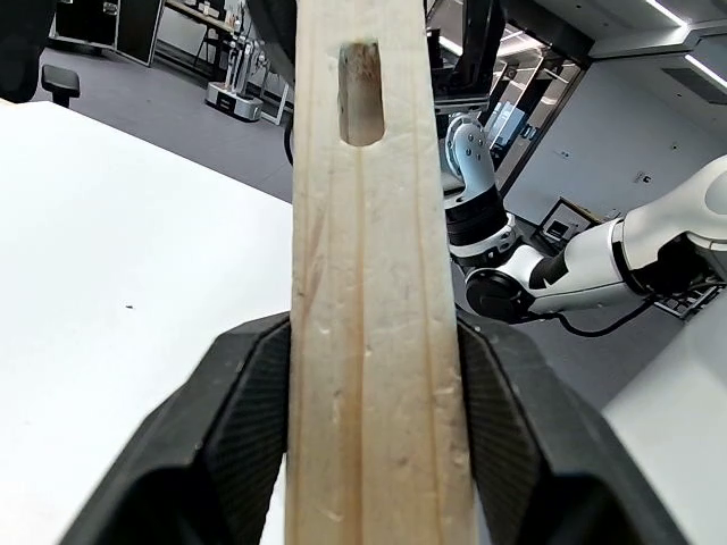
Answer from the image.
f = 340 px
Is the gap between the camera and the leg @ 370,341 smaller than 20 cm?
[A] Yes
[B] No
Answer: A
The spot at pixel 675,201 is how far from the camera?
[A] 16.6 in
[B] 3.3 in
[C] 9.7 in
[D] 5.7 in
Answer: C
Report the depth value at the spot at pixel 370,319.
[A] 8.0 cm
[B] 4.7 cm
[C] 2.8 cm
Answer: A
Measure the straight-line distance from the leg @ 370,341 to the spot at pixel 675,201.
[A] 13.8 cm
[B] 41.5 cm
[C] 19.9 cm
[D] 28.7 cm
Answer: D
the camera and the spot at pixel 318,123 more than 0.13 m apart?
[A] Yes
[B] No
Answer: B
